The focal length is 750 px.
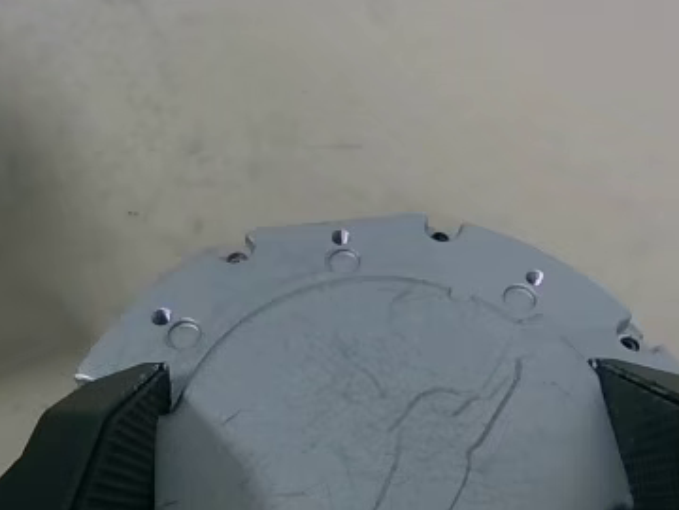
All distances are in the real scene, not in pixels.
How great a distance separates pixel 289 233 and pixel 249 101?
0.279 feet

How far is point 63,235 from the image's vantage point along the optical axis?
16.5 centimetres

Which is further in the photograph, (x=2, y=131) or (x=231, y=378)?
(x=2, y=131)

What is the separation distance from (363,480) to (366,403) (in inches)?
0.41

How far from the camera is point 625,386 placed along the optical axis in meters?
0.093

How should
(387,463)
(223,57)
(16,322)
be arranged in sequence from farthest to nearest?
(223,57) → (16,322) → (387,463)

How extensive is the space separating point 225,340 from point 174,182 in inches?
3.23

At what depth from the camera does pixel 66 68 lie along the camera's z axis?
7.80 inches

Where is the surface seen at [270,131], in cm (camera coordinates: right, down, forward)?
(-1.7, -3.0, 18.4)

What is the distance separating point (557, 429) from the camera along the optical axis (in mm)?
95

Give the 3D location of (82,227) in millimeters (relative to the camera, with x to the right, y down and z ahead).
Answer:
(-59, -6, 166)

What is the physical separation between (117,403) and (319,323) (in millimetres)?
31

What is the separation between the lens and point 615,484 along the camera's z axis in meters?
0.091

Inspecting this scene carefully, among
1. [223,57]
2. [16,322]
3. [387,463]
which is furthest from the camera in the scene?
[223,57]

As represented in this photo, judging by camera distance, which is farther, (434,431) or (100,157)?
(100,157)

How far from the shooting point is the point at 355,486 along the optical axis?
0.290 ft

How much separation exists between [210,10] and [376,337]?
142 mm

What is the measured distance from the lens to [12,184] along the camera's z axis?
174 millimetres

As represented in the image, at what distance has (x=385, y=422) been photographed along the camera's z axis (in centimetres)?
9.4

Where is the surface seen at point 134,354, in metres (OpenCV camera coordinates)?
(-0.029, 0.014, 0.103)

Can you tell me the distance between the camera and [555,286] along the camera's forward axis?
11.1 centimetres
